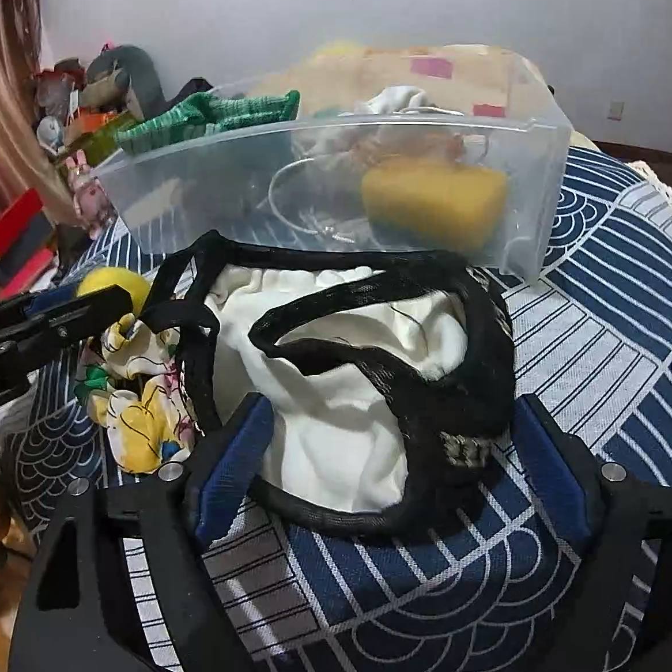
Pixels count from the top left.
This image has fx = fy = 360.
### To put the yellow felt ball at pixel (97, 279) dead centre, is aiming the camera a bit more to the right the correct fix?
No

### If the photo were rotated 180 degrees, would the yellow sponge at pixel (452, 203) be to the right or left of the yellow felt ball?
Left

### If the camera panned left, would the yellow sponge's distance from the centre of the view grow?
Yes

